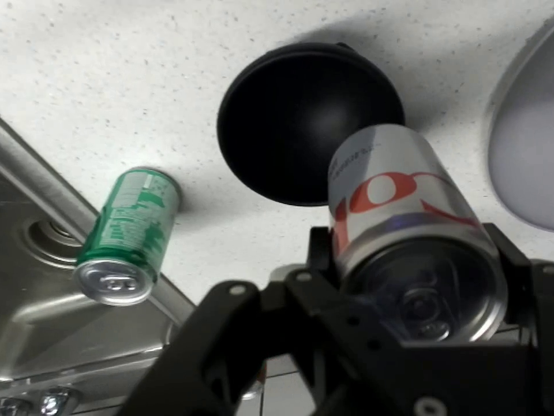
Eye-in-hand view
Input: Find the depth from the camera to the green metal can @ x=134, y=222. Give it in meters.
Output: 0.315
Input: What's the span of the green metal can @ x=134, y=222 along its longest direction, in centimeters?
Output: 11.4
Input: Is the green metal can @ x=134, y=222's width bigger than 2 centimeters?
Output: Yes.
